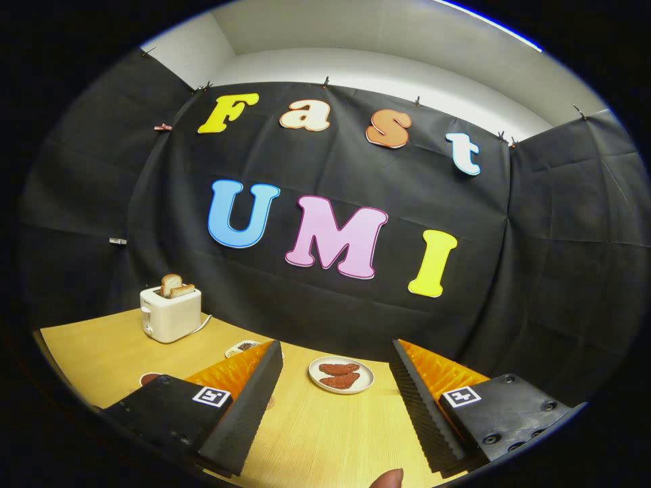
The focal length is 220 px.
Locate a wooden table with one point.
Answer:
(321, 433)

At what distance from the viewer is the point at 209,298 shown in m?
0.860

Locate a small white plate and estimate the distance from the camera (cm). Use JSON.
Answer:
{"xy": [340, 375], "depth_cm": 53.0}

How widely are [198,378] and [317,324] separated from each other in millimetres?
782

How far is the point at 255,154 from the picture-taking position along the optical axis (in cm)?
88.2

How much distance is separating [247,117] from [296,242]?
0.794m

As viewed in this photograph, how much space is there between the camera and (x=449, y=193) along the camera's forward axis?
2.640 feet

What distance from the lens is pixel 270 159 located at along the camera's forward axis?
873 mm

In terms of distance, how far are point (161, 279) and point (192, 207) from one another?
456 millimetres

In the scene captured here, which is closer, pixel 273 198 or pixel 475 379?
pixel 475 379

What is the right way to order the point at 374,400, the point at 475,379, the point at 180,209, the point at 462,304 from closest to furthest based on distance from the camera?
the point at 475,379 → the point at 374,400 → the point at 462,304 → the point at 180,209

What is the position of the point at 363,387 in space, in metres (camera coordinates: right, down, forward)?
(0.092, 0.434, 0.465)

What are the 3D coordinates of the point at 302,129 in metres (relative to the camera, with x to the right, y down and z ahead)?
(-0.111, -0.588, 0.874)

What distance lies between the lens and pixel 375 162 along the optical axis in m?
0.839

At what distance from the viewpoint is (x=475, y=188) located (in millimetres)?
797

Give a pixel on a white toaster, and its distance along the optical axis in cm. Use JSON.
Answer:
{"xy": [171, 314], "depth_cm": 50.6}

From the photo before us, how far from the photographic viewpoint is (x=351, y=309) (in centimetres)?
80.0

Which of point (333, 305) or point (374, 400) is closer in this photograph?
point (374, 400)

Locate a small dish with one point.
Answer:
(243,347)

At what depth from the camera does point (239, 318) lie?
0.842 m

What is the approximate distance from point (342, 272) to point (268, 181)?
51.3cm
